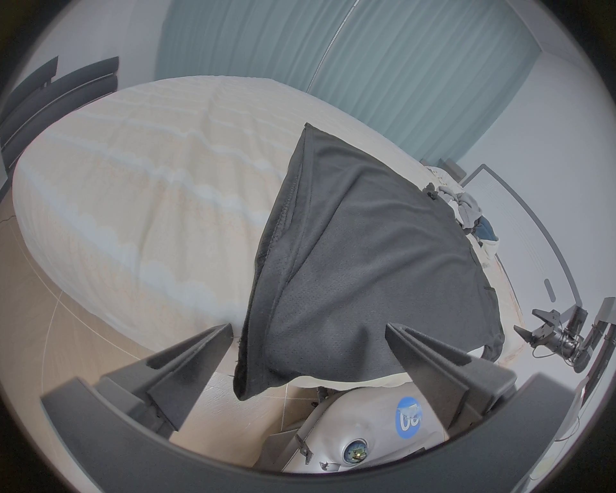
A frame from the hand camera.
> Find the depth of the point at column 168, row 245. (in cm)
roughly 8.8 centimeters
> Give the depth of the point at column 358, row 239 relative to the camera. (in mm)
roughly 164 millimeters
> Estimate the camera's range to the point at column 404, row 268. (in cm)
roughly 17.1 centimeters
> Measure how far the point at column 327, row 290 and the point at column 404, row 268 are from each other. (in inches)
roughly 4.3 inches
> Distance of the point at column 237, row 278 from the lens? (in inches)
roughly 3.9 inches
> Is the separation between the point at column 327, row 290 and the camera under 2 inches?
no
